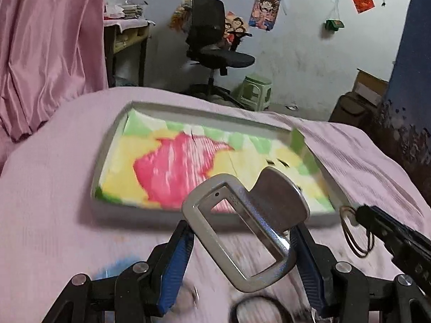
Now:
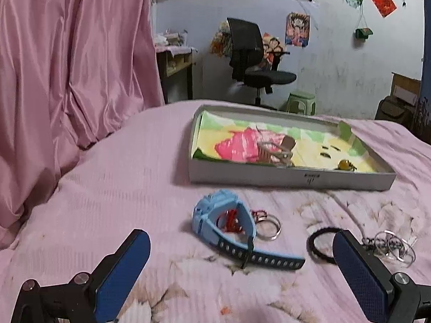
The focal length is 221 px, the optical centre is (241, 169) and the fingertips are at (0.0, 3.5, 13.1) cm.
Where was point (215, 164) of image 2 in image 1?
[119, 208]
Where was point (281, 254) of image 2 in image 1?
out of view
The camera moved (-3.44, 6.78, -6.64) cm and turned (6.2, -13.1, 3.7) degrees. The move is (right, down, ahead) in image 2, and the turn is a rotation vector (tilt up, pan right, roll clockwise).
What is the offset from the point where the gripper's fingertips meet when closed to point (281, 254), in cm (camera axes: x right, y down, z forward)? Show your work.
Same point in image 1: out of view, so can't triangulate
Estimated depth ≈ 17.0 cm
Right of the camera ≈ 3.3 cm
Down from the camera ≈ 7.0 cm
From the fingertips = (right, down, depth) - fingertips = (3.3, 7.0, 17.0) - (0.0, 3.5, 13.1) = (3.3, 3.5, 3.9) cm
Between the fingers? no
